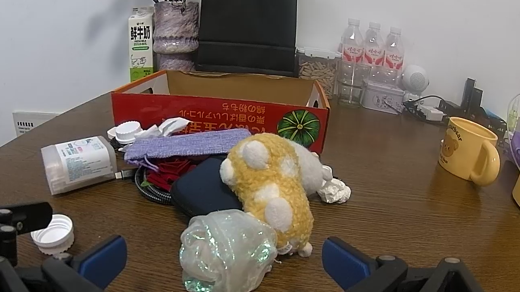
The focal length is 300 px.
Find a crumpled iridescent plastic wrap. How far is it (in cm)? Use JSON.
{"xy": [227, 257], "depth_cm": 17.2}
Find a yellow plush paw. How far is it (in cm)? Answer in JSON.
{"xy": [271, 183], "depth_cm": 22.9}
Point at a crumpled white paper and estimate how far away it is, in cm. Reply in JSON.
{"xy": [336, 191], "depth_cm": 30.1}
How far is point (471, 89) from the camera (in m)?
0.658
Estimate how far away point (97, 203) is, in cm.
29.9
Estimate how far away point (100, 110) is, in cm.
60.6
